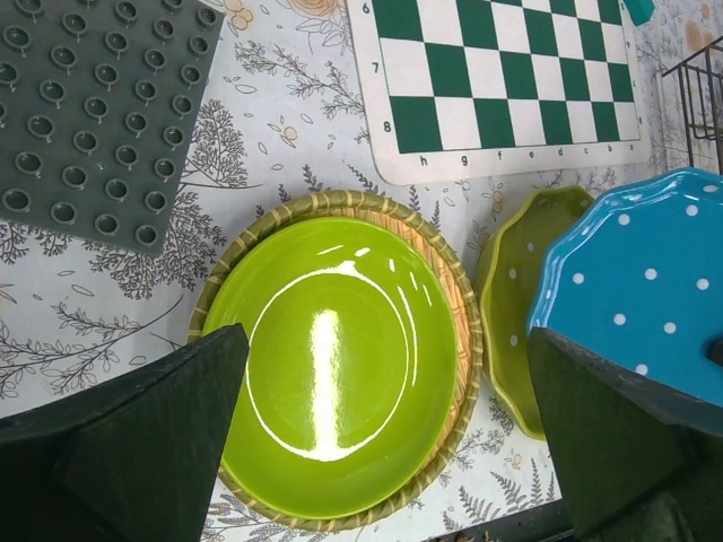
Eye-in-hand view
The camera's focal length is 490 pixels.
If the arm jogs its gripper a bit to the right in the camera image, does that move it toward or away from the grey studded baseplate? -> away from
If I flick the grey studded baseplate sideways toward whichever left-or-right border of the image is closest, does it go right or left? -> left
